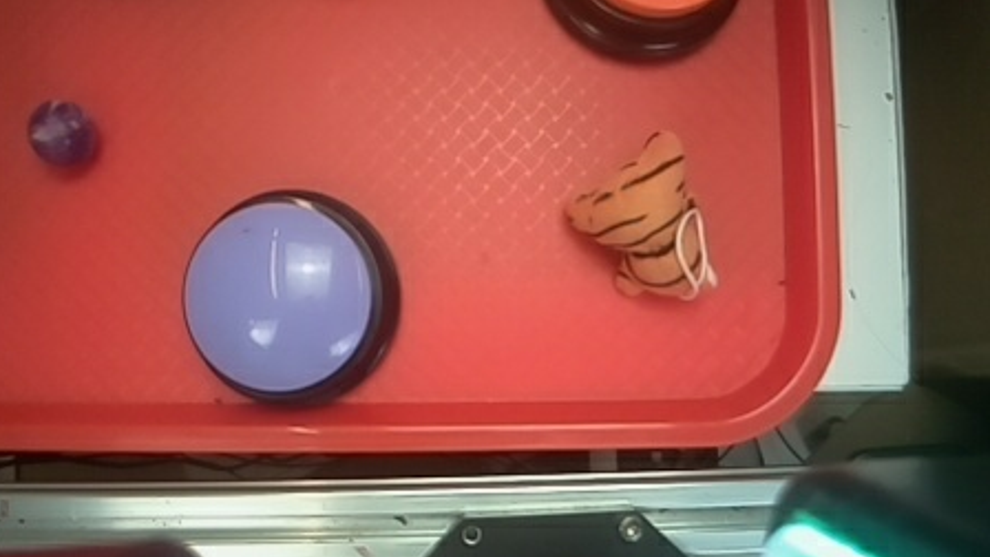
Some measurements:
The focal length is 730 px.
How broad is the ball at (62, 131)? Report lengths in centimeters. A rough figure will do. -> The ball at (62, 131): about 3 centimeters.
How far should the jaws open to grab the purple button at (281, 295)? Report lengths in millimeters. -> Somewhere near 75 millimeters.
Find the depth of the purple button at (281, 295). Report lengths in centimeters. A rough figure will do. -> Around 26 centimeters.
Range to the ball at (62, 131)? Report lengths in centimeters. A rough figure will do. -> It's 27 centimeters away.
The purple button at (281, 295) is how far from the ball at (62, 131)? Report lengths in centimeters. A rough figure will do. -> Approximately 11 centimeters.
